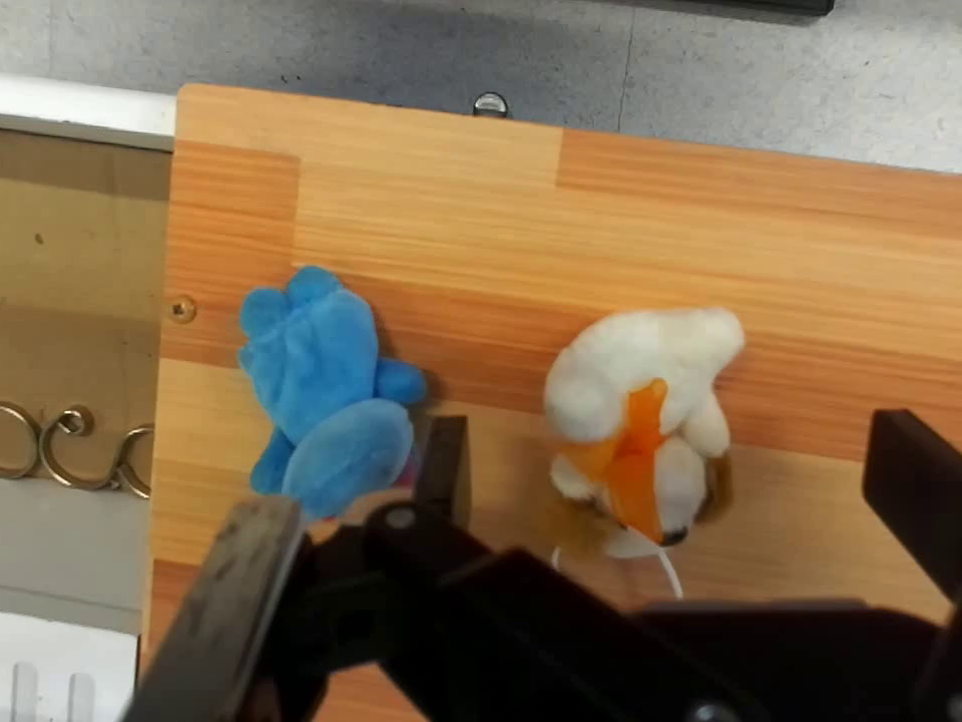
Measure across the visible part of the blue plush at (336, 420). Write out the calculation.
True span ≈ 6.6 cm
Endpoints: (322, 270), (345, 509)
Span in pixels = √((345 − 322)² + (509 − 270)²) = 240 px
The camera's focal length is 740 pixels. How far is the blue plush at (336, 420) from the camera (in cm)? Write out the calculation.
Depth = focal length × true span / span in pixels = 740 × 6.6 / 240 = 20.4 cm
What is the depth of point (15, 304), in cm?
32.0
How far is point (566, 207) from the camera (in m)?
0.210
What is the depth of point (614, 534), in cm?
22.3
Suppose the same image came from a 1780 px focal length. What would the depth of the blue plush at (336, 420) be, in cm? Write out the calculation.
Depth = focal length × true span / span in pixels = 1780 × 6.6 / 240 = 49.0 cm
